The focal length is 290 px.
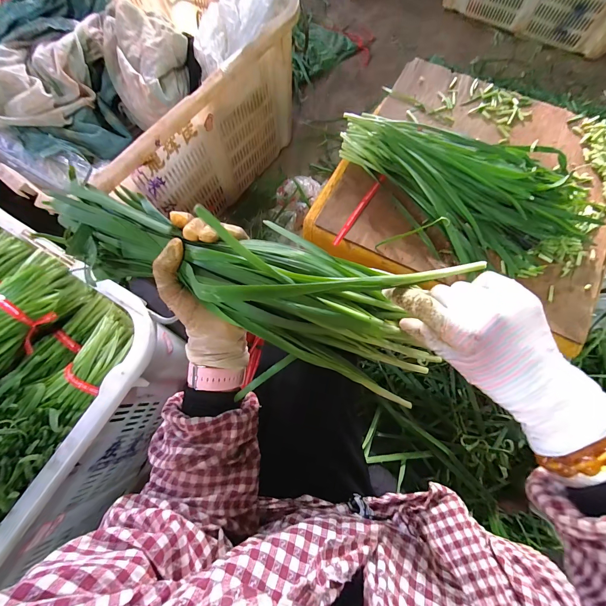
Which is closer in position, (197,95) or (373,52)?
(197,95)

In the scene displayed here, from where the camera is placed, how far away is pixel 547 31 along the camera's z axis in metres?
0.98

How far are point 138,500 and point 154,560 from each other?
8.3 cm

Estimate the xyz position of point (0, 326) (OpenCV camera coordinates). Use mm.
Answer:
(-405, 32, 392)

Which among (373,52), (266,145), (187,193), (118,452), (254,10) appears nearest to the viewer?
(118,452)

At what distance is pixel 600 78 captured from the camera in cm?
98.4

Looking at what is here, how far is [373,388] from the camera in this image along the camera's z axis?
30.9 cm

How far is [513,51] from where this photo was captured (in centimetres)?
103.7

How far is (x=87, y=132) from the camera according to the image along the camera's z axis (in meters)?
0.58

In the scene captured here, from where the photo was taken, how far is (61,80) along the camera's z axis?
553 millimetres

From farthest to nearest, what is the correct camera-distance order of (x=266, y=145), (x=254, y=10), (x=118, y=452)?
1. (x=266, y=145)
2. (x=254, y=10)
3. (x=118, y=452)

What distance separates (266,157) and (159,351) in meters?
0.64

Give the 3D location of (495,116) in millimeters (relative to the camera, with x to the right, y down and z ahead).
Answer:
(391, -378, 595)

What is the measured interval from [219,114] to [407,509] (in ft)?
2.43

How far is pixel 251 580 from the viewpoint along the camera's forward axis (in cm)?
18.9

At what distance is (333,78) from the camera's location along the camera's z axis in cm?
101.5

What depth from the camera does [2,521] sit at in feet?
1.08

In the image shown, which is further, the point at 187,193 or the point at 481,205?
the point at 187,193

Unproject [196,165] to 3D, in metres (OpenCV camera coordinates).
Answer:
(-0.237, -0.306, 0.650)

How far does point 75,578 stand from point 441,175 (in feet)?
2.05

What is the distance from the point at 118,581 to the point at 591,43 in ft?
5.48

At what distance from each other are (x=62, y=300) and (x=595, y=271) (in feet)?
2.84

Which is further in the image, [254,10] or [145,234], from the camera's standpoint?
[254,10]
